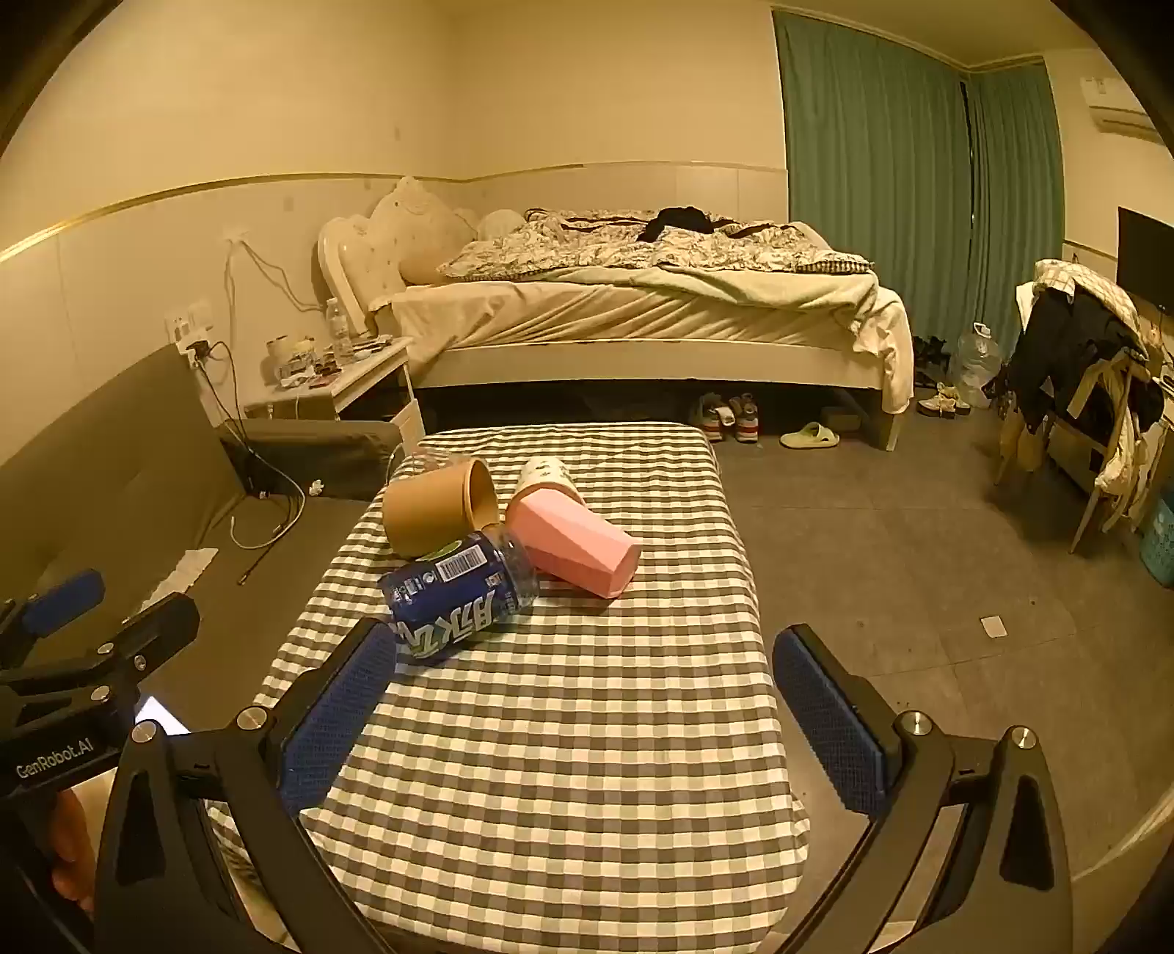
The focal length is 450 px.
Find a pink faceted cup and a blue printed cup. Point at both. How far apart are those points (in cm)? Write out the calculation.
Pink faceted cup: at (577, 547), depth ≈ 33.9 cm
Blue printed cup: at (459, 599), depth ≈ 29.6 cm
Difference in the image plane ≈ 8.6 cm
Depth difference = 33.9 - 29.6 = 4.3 cm
Distance = √(difference in the image plane² + depth difference²) = √(8.6² + 4.3²) = 9.6 cm
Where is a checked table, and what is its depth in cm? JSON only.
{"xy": [573, 734], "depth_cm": 26.0}
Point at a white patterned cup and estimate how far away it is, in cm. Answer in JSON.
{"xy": [547, 478], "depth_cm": 39.1}
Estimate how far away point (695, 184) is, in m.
2.259
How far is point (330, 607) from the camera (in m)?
0.354
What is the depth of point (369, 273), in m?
1.454
